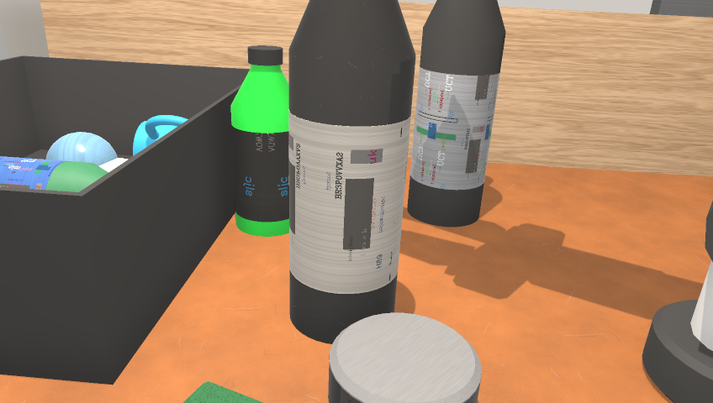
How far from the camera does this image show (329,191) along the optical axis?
1.054 feet

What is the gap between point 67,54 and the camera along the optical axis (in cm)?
92.6

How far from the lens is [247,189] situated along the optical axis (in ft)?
1.61

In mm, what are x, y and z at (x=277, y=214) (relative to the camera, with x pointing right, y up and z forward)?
(-72, -12, 499)

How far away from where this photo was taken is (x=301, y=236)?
0.34 meters

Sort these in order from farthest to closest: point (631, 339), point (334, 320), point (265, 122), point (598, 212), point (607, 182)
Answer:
point (607, 182)
point (598, 212)
point (265, 122)
point (631, 339)
point (334, 320)

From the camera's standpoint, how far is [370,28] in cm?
29.2

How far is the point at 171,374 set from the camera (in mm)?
329

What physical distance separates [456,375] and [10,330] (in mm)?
252

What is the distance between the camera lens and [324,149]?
0.31 m

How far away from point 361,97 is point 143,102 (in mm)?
454

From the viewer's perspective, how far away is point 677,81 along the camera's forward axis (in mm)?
874

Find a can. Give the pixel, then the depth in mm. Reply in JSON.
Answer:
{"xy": [402, 363], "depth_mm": 295}

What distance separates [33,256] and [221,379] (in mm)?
126

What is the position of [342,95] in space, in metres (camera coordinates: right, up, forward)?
(-0.008, 0.058, 0.298)

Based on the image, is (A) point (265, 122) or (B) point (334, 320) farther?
(A) point (265, 122)

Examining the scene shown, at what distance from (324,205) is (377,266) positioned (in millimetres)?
55

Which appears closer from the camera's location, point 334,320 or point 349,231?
point 349,231
